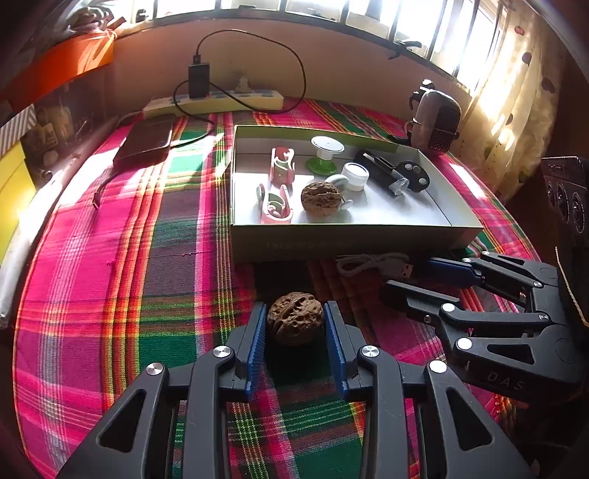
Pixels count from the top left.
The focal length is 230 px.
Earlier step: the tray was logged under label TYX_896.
Q: In three-dimensional space, how far apart are the black cylinder at pixel (383, 173) and the power strip at pixel (221, 101), in inches? Answer in JSON.
A: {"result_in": 11.5}
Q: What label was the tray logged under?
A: Label TYX_896
Q: Camera distance of the green-rimmed box at pixel (349, 241), in inches? Answer in JSON.
A: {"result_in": 5.7}
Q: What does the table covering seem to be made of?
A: It seems to be made of woven fabric.
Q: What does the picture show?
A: Black gripper jaws are around a walnut on a plaid-covered table, with an open box of small items behind it.
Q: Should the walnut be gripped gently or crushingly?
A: Gently
Q: Does the power strip at pixel (221, 101) appear deeper in the image than the white cap at pixel (355, 175)? Answer in JSON.
A: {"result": true}
